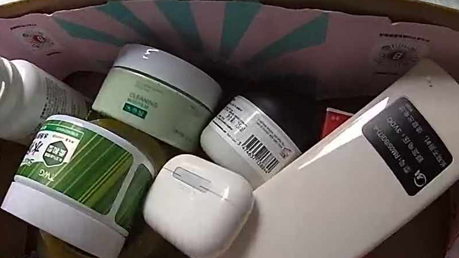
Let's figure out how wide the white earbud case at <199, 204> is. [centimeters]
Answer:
~4.9 cm
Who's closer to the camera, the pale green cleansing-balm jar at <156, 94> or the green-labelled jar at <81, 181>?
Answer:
the green-labelled jar
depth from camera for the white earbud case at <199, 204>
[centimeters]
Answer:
~15.8 cm
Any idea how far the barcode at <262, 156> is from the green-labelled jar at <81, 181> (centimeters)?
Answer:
~8.6 cm
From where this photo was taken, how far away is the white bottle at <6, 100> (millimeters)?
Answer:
~167 mm
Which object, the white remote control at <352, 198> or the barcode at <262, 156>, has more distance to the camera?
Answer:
the barcode
